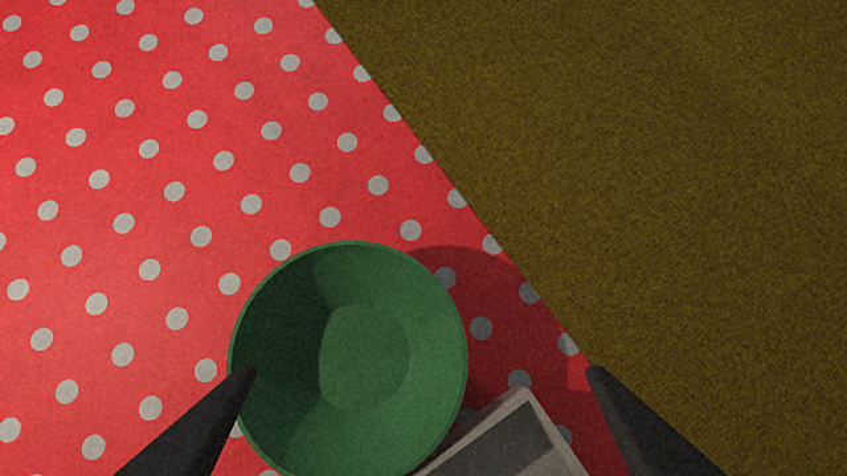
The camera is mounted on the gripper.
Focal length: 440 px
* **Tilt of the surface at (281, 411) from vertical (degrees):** 43 degrees
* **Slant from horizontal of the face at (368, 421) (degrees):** 41 degrees
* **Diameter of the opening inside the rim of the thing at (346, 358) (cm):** 17.6 centimetres
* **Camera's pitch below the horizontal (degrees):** 77 degrees
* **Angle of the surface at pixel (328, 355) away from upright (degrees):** 90 degrees
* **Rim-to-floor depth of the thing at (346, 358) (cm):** 5.0 centimetres
